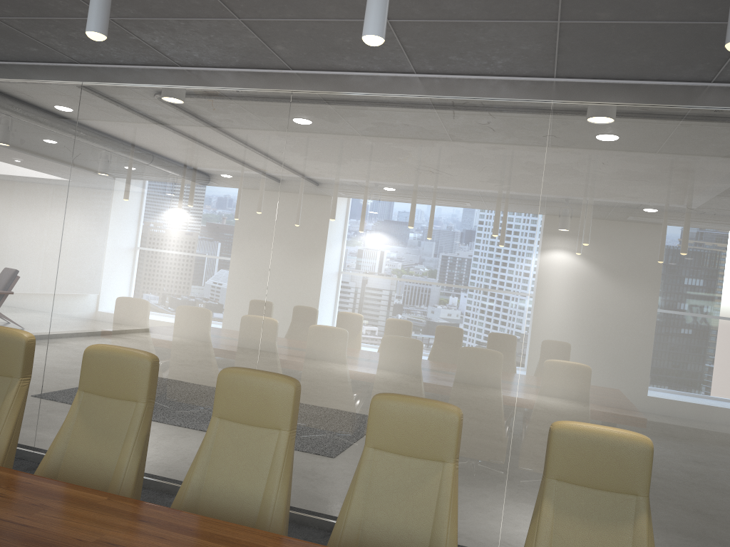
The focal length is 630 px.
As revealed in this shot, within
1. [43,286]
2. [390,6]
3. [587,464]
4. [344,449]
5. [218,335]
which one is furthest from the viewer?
[43,286]

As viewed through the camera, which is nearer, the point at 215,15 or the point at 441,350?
the point at 215,15

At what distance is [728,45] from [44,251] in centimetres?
548

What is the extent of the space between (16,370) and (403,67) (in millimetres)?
3214

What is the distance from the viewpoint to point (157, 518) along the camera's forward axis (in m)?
2.45

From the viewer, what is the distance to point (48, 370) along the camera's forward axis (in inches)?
217

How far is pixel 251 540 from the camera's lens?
7.70ft

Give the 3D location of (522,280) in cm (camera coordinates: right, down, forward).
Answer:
(112, 5, 450)

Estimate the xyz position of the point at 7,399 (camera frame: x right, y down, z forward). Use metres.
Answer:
(-1.93, 0.68, 3.42)

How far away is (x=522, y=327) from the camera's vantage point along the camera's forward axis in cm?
448

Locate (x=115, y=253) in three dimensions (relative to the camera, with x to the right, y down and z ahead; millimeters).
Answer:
(-2128, -167, 5398)

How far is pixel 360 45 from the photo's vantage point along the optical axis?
4298 millimetres

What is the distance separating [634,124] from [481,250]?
1.34 m

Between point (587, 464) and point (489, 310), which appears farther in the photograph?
point (489, 310)

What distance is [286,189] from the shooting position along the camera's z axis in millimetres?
5008

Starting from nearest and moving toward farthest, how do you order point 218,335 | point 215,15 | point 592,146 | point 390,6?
point 390,6, point 215,15, point 592,146, point 218,335

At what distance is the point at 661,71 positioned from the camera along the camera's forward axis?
4.11 m

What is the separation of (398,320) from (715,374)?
2.15 metres

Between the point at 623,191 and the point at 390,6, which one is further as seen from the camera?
the point at 623,191

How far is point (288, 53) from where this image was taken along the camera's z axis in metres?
4.64

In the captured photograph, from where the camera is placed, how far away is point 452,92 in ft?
15.3

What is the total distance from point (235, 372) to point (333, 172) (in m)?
2.23

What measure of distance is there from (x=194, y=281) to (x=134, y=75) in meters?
1.86
